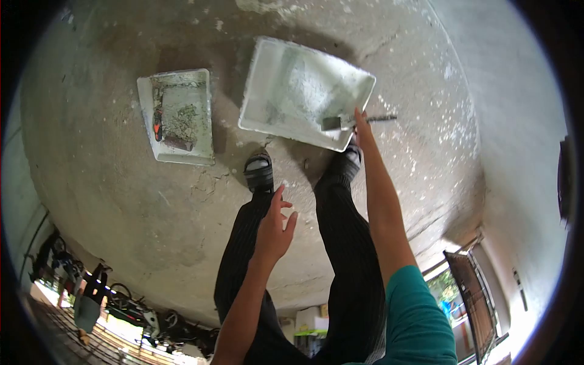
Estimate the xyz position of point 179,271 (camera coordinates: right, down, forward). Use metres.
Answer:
(-0.948, 0.768, 1.311)

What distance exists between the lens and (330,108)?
536 millimetres

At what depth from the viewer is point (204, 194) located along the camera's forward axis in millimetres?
779

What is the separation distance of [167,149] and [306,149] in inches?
21.14

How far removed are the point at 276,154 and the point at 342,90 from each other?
12.51 inches

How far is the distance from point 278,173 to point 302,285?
1.122 metres

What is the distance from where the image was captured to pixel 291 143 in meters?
0.634

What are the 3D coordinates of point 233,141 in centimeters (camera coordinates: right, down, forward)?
(-19.2, -14.9, 63.6)

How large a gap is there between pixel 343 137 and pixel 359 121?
11.9 centimetres

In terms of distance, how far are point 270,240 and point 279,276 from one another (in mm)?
1096

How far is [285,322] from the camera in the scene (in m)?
2.122

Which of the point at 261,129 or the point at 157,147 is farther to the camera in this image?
the point at 157,147

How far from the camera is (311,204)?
0.825 m

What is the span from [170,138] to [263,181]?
380mm

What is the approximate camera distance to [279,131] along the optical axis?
0.552 m

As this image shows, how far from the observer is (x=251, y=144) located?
650 mm

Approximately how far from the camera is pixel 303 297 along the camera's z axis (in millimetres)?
1560

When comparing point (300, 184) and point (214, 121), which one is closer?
point (214, 121)

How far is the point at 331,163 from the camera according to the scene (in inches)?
26.45

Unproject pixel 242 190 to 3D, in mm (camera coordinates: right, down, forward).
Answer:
(-186, 30, 758)
